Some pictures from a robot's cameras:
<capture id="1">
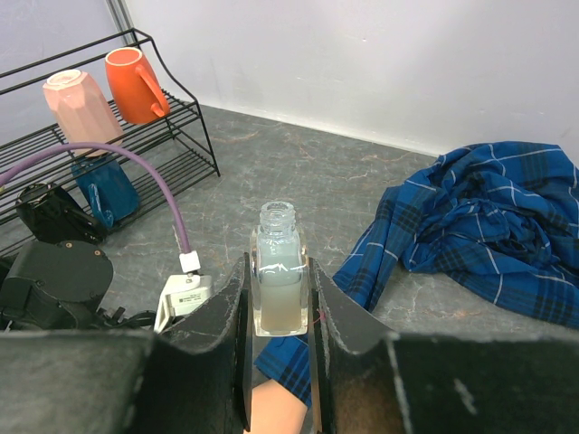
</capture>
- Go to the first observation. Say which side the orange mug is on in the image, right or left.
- Left
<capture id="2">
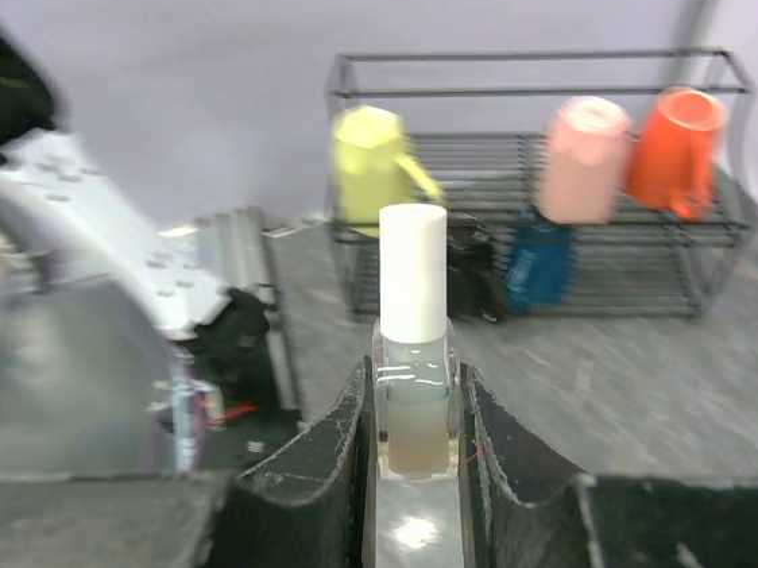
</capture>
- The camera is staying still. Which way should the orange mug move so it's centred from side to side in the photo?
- Left
